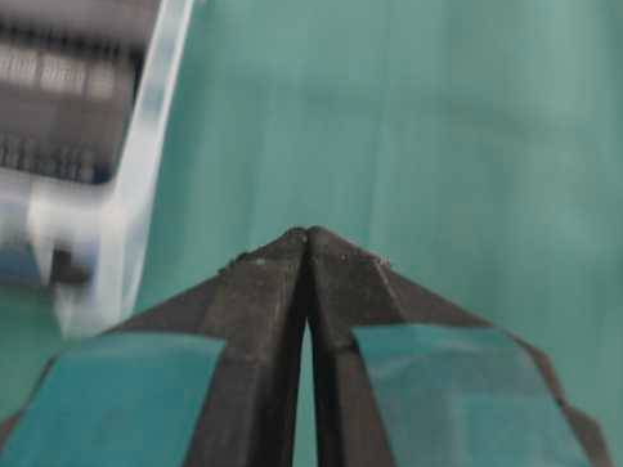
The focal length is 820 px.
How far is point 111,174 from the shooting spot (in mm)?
349

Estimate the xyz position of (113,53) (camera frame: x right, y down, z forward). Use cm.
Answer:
(-9.6, -8.7, 39.3)

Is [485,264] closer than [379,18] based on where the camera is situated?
Yes

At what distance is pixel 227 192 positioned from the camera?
1.670ft

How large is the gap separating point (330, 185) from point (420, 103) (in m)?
0.10

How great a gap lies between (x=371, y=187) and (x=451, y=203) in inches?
2.20

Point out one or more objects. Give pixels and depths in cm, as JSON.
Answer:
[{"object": "case", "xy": [158, 84], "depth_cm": 34.6}]

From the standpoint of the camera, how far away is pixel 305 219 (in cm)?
51.5

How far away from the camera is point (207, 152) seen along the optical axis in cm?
51.8

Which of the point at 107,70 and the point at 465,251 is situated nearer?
the point at 107,70

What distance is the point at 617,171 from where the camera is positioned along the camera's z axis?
1.940ft

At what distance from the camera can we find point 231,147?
0.52 m

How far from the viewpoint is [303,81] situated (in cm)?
55.8

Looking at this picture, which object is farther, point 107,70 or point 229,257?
point 229,257

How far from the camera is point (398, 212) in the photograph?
1.757ft

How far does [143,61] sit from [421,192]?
0.23 metres

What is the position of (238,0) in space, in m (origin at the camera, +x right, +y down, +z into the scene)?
(-0.051, -0.164, 0.573)

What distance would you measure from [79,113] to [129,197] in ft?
0.17
